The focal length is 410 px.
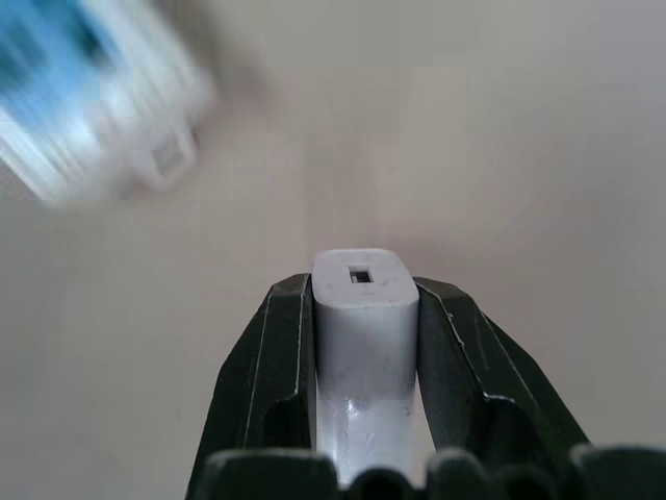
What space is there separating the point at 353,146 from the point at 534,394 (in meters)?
0.121

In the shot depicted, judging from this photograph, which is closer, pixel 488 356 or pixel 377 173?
pixel 488 356

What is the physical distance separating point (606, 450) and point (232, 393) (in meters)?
0.050

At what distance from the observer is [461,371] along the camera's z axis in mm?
67

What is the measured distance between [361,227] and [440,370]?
3.94 inches

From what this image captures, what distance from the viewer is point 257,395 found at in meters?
0.061

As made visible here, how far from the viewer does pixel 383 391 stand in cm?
8.8

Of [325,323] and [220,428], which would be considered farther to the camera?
[325,323]

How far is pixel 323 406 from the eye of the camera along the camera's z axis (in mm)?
90

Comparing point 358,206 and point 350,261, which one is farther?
point 358,206

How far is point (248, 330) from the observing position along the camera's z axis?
7.2cm

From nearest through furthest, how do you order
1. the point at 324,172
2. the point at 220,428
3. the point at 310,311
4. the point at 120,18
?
the point at 220,428
the point at 310,311
the point at 120,18
the point at 324,172

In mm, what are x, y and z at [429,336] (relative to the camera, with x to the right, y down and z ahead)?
(20, 17, 81)

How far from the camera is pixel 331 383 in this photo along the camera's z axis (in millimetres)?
87

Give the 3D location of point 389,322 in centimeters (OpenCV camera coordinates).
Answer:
(1.2, 1.5, 8.3)

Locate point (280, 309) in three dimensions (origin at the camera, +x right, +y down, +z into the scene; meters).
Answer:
(-0.009, 0.011, 0.077)

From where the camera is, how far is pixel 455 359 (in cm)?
6.9

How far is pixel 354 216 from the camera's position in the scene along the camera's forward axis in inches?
6.65

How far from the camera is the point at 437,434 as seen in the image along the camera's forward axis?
7.6cm

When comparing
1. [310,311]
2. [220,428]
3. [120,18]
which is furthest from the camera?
[120,18]

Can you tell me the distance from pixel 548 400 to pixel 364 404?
3.8cm

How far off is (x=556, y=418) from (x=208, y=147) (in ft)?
0.451
